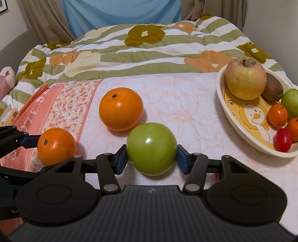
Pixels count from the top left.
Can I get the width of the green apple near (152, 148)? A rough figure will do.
4 centimeters

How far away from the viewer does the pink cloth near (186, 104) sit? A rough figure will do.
21 centimeters

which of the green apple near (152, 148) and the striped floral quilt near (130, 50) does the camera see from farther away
The striped floral quilt

